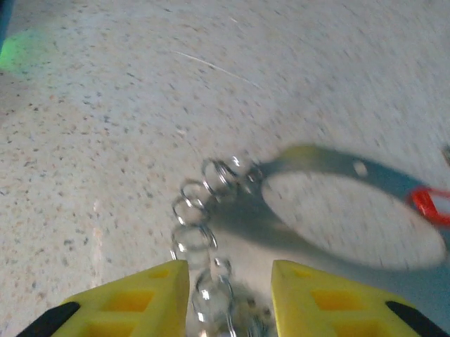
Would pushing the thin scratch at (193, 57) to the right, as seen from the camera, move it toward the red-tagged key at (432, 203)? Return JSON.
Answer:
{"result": "yes"}
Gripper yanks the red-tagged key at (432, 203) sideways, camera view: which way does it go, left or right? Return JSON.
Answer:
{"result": "left"}
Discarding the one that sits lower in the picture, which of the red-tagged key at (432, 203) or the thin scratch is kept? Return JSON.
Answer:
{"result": "the thin scratch"}
